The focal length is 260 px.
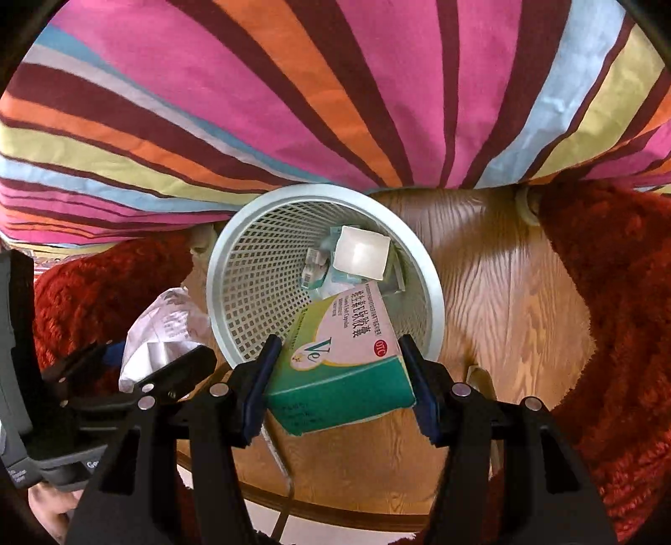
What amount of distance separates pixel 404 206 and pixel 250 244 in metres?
0.247

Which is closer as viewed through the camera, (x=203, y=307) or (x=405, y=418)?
(x=405, y=418)

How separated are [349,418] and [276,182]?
16.7cm

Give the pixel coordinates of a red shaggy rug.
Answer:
(607, 315)

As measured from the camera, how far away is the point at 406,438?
47.0 cm

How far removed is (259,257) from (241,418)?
25.4 centimetres

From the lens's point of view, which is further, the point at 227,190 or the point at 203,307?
the point at 203,307

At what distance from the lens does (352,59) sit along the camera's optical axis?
0.061 meters

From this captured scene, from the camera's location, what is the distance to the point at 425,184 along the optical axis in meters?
0.227

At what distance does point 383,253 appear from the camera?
25.7 centimetres

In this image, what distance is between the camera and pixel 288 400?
0.082 m

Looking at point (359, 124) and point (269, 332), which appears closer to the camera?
point (359, 124)

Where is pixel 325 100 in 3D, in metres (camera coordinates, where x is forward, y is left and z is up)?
(0.084, 0.006, 0.069)

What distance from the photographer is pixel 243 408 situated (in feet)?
0.232

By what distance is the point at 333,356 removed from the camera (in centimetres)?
9.2

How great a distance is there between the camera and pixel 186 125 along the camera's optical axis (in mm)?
84

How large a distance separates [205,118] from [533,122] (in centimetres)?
15.0

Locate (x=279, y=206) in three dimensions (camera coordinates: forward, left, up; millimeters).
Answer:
(227, 57, 64)
